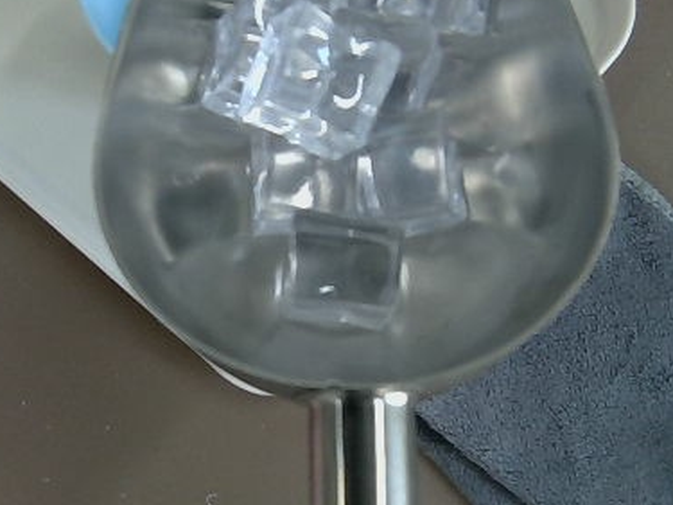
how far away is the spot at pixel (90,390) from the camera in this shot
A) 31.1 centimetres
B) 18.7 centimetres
A
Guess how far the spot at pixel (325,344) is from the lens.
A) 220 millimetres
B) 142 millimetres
B
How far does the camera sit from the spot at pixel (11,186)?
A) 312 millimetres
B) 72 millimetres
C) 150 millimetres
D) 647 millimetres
A
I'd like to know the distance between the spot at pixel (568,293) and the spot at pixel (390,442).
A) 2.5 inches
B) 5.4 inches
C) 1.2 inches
A
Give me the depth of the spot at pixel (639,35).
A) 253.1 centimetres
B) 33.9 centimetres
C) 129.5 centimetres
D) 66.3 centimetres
B
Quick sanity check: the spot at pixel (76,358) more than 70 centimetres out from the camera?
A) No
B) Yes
A
